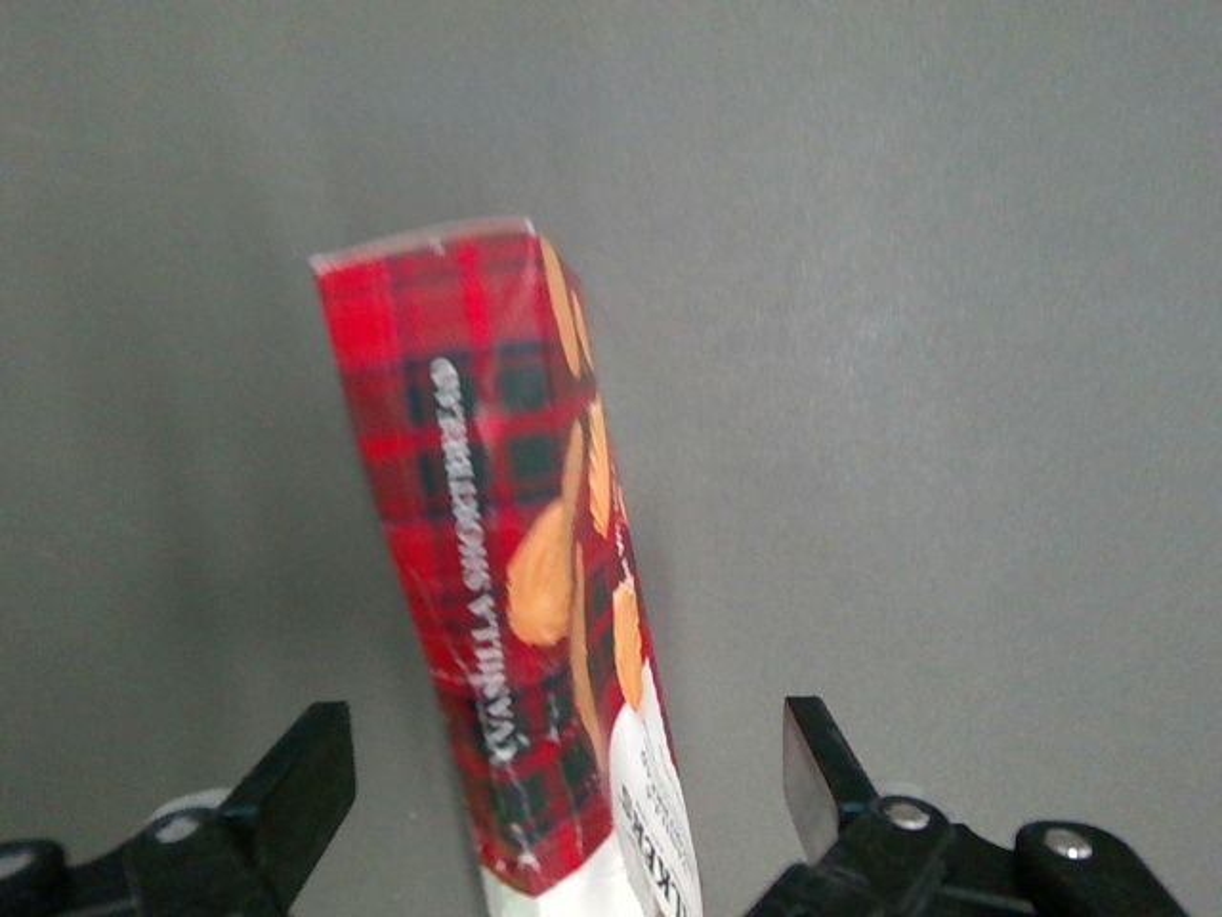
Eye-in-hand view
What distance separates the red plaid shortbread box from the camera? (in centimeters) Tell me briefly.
Roughly 12.8 cm.

